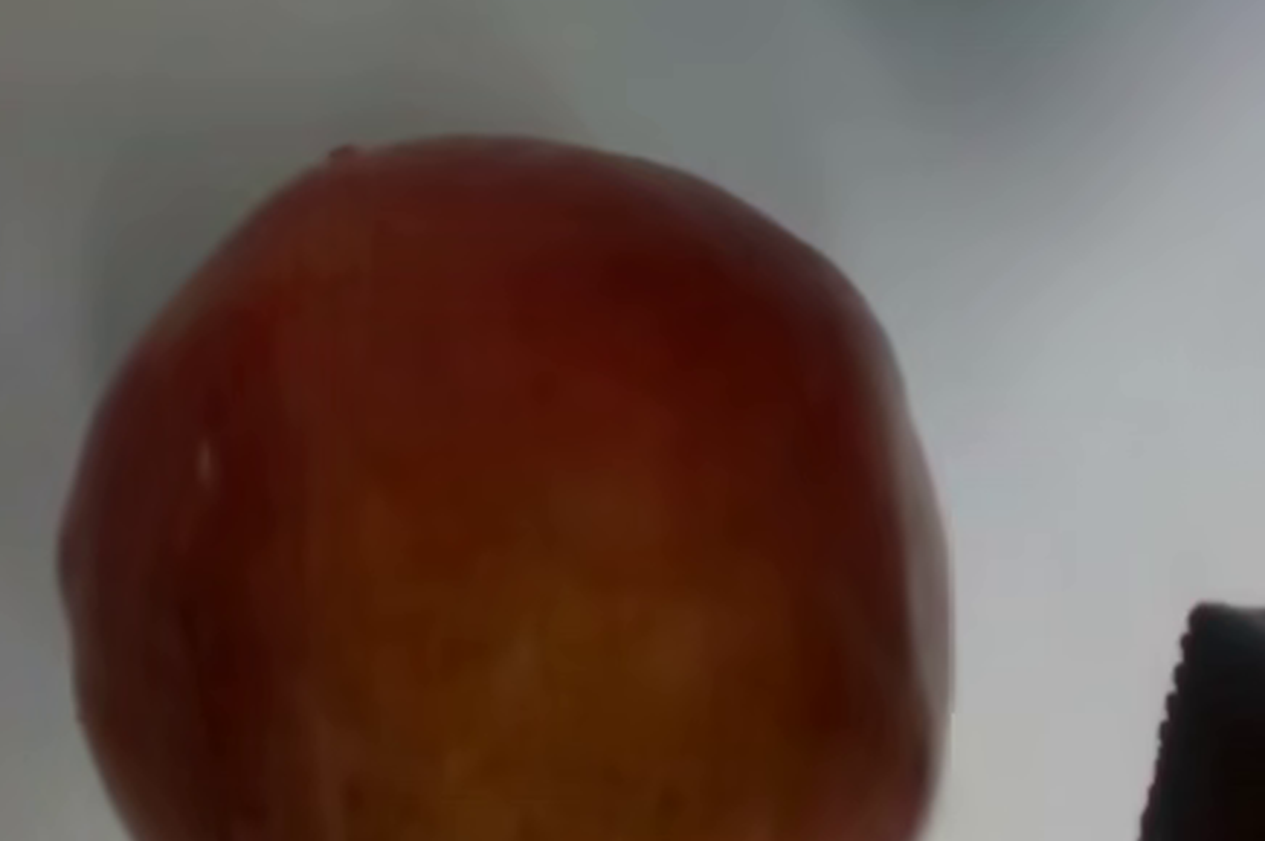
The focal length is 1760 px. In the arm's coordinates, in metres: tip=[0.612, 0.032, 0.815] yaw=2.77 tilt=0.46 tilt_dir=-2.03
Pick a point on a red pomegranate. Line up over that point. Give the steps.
Red pomegranate: at (512, 555)
Where the gripper would land: (437, 737)
Offset right in the picture ≈ 0.003 m
Offset up in the picture ≈ 0.014 m
Picture right, in the arm's axes = (cos(yaw), sin(yaw)) = (cos(2.77), sin(2.77)) = (-0.932, 0.363)
Picture up, in the arm's axes = (-sin(yaw), cos(yaw)) = (-0.363, -0.932)
Move = offset right × picture right + offset up × picture up = 0.003 × (-0.932, 0.363) + 0.014 × (-0.363, -0.932) = (-0.008, -0.012) m
Target = tip + move = (0.612, 0.032) + (-0.008, -0.012) = (0.604, 0.020) m
Distance to move = √((-0.008)² + (-0.012)²) = 0.014 m
Lined up before moving (within 0.02 m)? 0.014 < 0.02, so yes
